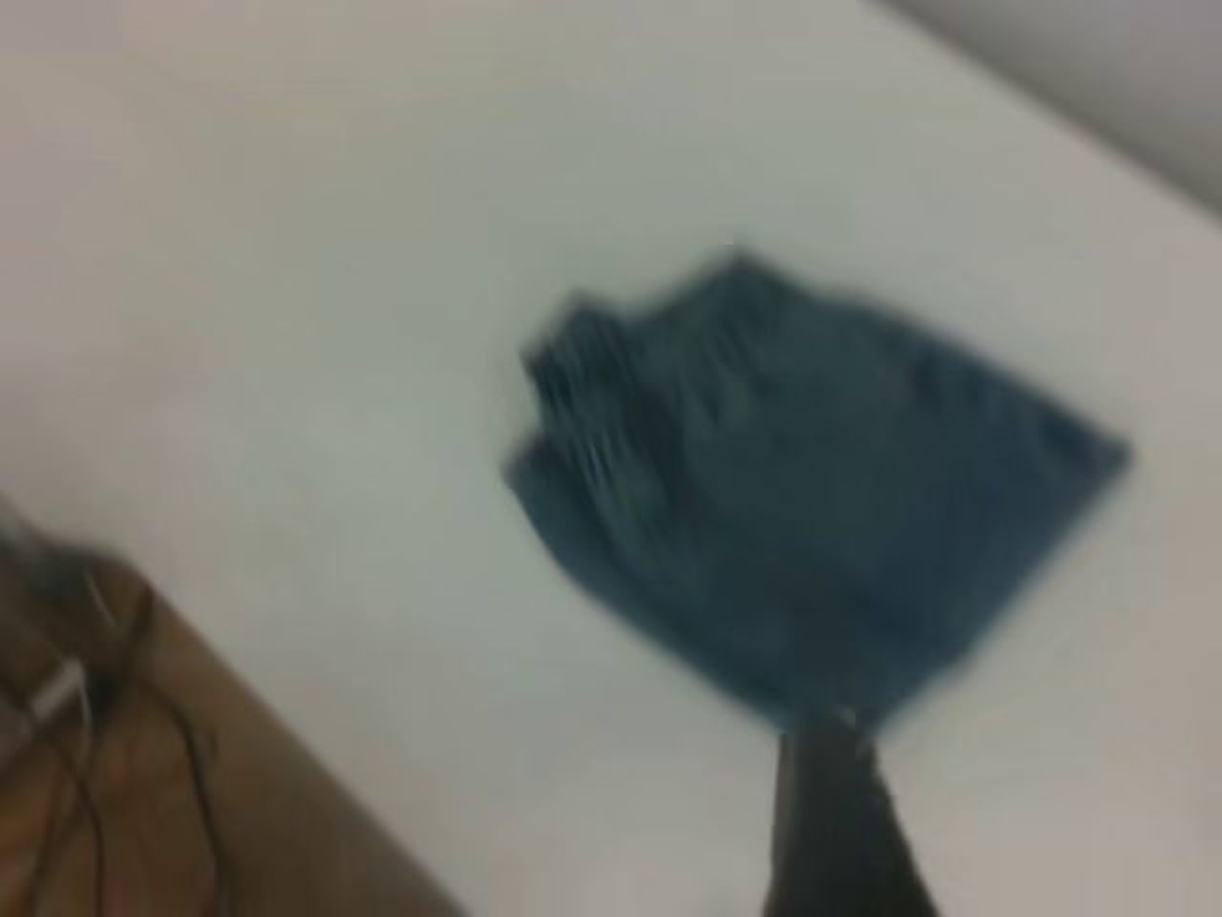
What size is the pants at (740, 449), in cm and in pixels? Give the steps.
True span ≈ 28.4 cm
Edge pixels: (551, 331), (999, 613)
Span in pixels = sqrt((999 - 551)^2 + (613 - 331)^2) = 529 px
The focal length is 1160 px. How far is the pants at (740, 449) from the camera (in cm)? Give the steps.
Depth = focal length * true span / span in pixels = 1160 * 28.4 / 529 = 62.3 cm
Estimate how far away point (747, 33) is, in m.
0.73
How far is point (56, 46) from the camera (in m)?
0.77
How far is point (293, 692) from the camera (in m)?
0.60
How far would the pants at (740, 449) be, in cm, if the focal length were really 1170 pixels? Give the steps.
Depth = focal length * true span / span in pixels = 1170 * 28.4 / 529 = 62.8 cm
